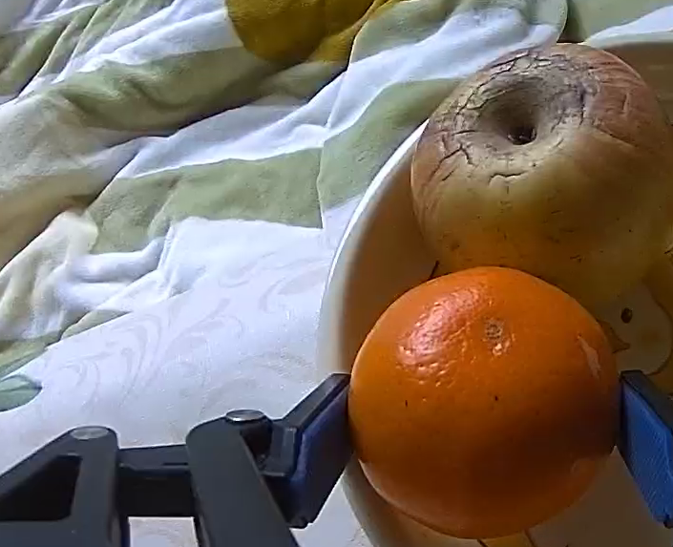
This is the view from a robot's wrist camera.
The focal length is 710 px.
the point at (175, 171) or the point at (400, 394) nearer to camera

The point at (400, 394).

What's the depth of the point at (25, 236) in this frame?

55.8 cm.

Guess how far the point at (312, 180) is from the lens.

49.4 cm.

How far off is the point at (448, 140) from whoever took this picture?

17.6 cm.

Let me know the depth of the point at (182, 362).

23.5 cm.

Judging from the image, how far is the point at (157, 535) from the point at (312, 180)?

32.5 cm.

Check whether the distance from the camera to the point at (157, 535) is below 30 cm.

Yes.

